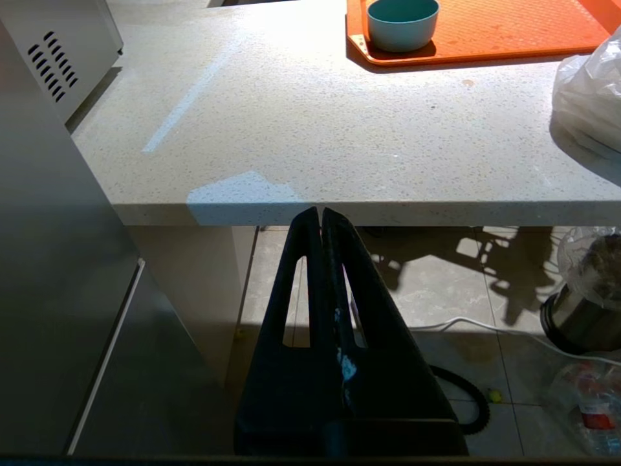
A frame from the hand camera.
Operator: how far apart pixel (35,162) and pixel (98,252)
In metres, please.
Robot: 0.118
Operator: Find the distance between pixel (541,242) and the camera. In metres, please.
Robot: 1.408
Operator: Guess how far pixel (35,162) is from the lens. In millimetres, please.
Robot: 336
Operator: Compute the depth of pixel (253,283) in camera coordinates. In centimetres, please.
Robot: 138.9
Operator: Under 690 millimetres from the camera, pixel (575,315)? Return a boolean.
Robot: false
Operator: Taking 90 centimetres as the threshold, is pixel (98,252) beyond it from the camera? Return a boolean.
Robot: false
